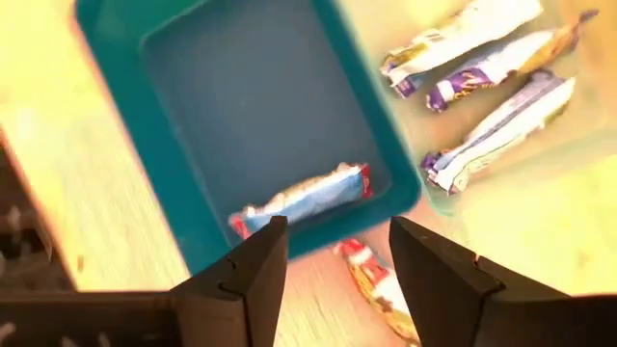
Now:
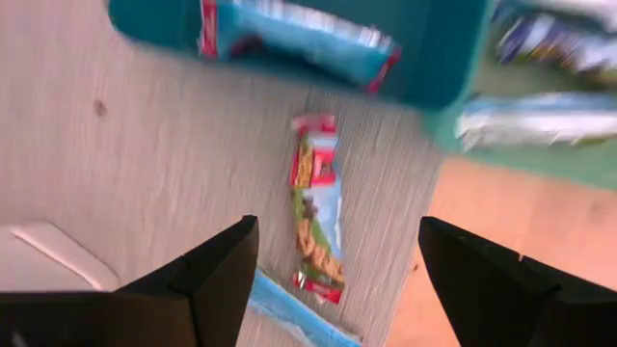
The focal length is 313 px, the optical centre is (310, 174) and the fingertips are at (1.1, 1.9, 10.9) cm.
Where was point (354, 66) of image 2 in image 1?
[343, 197]
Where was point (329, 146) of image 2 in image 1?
[366, 256]
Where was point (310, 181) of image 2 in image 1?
[372, 284]
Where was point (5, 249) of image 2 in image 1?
out of view
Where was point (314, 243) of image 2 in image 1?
[404, 325]
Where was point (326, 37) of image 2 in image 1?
[313, 196]
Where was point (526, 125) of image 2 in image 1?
[495, 143]
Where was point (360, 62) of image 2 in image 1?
[345, 191]
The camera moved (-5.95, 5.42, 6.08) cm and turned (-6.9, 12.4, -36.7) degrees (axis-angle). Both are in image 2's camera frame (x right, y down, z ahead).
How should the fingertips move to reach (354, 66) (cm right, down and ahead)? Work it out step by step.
In image 1: (343, 197)
Lens distortion: small
Without the rotation = (343, 197) rotated by (6.9, -12.4, 36.7) degrees = (271, 156)
Parallax in y = 156 - 66 = 90 px
Pixels from centre = 156 - 174 = -18 px
Depth = (focal length * move down - pixels from centre * move ahead) / parallax = (313 * 5.42 - (-18) * 6.08) / 90 = (1696.46 - (-109.44)) / 90 = 1805.9 / 90 = 20.1 cm
Right of the camera = (x - centre x) * depth / focal length = (354 - 310) * 20.1 / 313 = 2.8 cm
Down from the camera = (y - centre y) * depth / focal length = (66 - 174) * 20.1 / 313 = -6.9 cm
Offset = (right, down, depth) - fingertips = (2.8, -6.9, 20.1) - (1.1, 1.9, 10.9) = (1.7, -8.8, 9.2) cm
Would closing now pinch that exact spot? no
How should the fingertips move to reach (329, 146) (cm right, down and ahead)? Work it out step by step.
In image 1: (366, 256)
Lens distortion: small
Without the rotation = (366, 256) rotated by (6.9, -12.4, 36.7) degrees = (255, 215)
Parallax in x = 255 - 329 = -74 px
Pixels from centre = 255 - 310 = -55 px
Depth = (focal length * move right - pixels from centre * move ahead) / parallax = (313 * (-5.95) - (-55) * 6.08) / (-74) = (-1862.35 - (-334.4)) / (-74) = -1527.95 / (-74) = 20.6 cm
Right of the camera = (x - centre x) * depth / focal length = (329 - 310) * 20.6 / 313 = 1.3 cm
Down from the camera = (y - centre y) * depth / focal length = (146 - 174) * 20.6 / 313 = -1.8 cm
Offset = (right, down, depth) - fingertips = (1.3, -1.8, 20.6) - (1.1, 1.9, 10.9) = (0.2, -3.7, 9.7) cm
Would closing now pinch that exact spot? no
